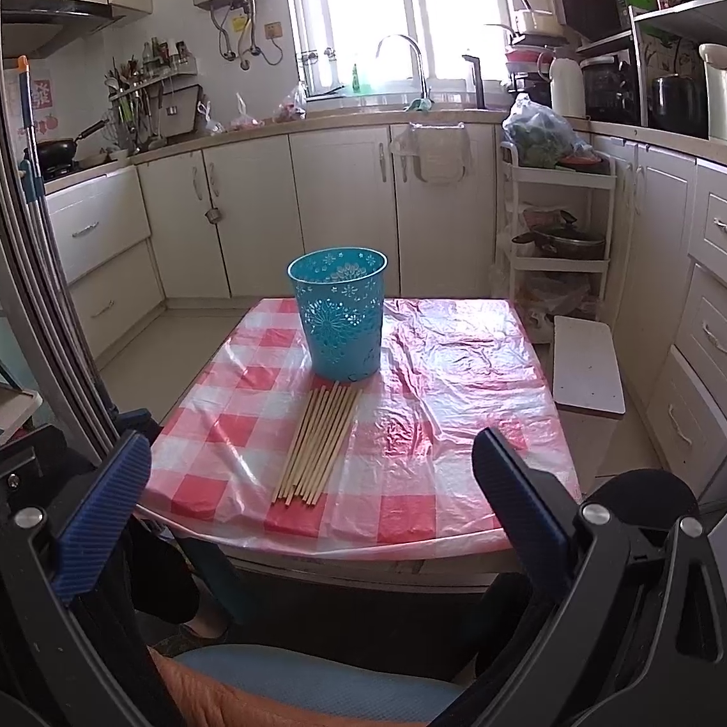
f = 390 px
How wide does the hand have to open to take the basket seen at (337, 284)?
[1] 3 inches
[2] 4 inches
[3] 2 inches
[2]
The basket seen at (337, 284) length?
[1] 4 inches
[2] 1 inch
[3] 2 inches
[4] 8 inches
[4]
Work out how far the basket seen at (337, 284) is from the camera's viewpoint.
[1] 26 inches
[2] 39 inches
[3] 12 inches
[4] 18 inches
[4]
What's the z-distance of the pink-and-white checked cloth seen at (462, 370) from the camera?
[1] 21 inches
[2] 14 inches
[1]
